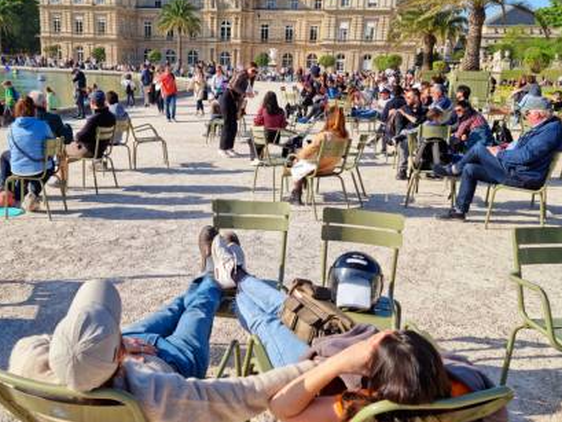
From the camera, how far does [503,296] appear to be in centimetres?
454

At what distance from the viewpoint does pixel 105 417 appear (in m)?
1.69

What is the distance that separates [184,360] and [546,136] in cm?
495

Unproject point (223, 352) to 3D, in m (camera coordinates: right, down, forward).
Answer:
(-0.36, 0.88, 3.44)

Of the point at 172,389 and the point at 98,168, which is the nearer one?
the point at 172,389

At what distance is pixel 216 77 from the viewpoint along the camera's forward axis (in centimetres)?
1947

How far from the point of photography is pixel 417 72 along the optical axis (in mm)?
36813

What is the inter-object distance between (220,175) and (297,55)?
66473 millimetres

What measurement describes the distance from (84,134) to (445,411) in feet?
21.1

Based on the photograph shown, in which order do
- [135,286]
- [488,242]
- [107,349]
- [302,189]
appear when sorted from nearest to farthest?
[107,349] < [135,286] < [488,242] < [302,189]

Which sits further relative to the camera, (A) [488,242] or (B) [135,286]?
(A) [488,242]

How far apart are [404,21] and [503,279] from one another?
3144cm

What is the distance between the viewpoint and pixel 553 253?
3.28 m

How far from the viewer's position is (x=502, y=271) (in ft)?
16.7

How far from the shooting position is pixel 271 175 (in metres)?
8.96

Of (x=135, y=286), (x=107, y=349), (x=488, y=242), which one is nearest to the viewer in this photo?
(x=107, y=349)

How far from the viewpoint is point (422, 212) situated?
691 centimetres

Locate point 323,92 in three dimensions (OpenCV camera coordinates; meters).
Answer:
(1.21, -3.43, 16.21)

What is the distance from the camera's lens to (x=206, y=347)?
2550mm

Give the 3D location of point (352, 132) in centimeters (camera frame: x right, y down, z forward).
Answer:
(178, -197, 1412)

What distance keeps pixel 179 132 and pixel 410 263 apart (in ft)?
30.2

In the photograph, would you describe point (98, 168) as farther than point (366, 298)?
Yes

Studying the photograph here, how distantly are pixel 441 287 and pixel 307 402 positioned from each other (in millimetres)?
3048
